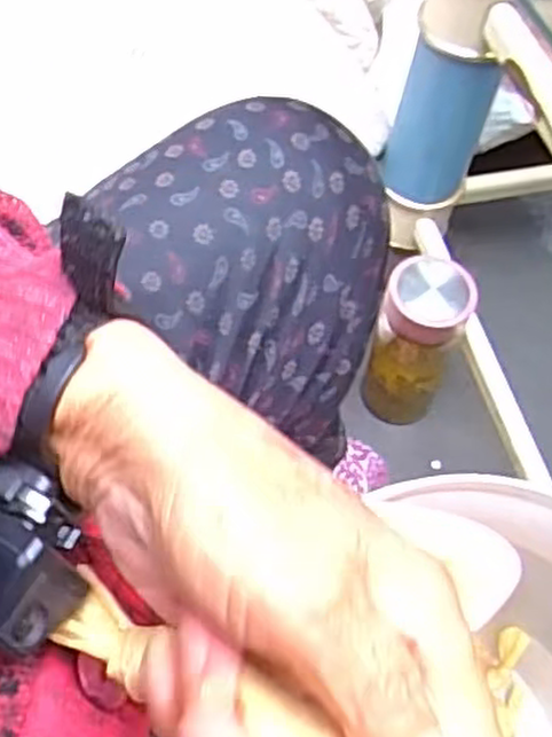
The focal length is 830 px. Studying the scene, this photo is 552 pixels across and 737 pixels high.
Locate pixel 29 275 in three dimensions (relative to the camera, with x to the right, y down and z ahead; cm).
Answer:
(-7.0, -2.6, 22.8)

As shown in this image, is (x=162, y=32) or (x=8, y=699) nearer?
(x=8, y=699)

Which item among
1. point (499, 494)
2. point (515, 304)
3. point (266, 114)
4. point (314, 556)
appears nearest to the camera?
point (314, 556)

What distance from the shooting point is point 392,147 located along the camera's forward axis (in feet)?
2.399

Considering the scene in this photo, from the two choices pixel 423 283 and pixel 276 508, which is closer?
pixel 276 508

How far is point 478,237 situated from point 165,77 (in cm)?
39.6

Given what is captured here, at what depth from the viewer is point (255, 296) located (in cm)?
36.9

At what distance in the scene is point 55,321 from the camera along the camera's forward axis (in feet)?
0.729

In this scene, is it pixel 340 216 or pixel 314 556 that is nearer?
pixel 314 556

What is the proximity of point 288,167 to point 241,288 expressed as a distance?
0.187 feet

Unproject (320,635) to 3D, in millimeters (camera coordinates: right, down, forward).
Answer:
(9, 57, 187)

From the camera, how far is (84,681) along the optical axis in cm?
26.7

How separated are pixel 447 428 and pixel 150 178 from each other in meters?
0.484

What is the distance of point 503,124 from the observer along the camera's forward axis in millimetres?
802

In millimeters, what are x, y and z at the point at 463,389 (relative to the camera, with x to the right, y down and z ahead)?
(168, 17, 779)

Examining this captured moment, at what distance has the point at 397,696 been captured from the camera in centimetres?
19.3

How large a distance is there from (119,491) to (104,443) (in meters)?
0.013

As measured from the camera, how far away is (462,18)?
59.8cm

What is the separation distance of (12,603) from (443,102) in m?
0.563

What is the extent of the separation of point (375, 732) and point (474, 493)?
356 mm

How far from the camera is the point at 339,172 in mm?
370

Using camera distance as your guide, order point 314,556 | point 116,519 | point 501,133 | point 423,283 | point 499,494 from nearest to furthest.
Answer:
1. point 314,556
2. point 116,519
3. point 499,494
4. point 423,283
5. point 501,133

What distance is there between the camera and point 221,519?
193 mm
